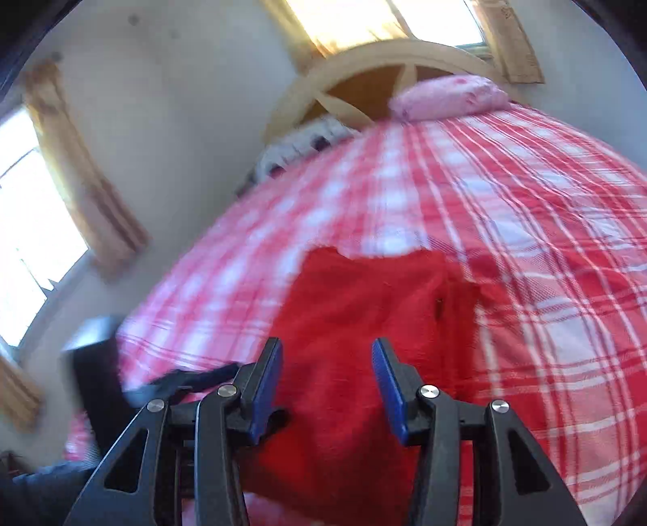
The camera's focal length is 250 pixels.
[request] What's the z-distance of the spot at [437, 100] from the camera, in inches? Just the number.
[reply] 31.1
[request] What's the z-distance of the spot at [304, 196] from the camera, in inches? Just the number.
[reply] 28.1
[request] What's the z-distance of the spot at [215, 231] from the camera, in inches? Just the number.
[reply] 36.6
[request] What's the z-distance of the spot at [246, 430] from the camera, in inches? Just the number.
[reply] 2.5
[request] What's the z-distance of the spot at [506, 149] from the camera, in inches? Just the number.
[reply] 16.3
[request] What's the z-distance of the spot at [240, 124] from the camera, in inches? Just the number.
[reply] 63.1
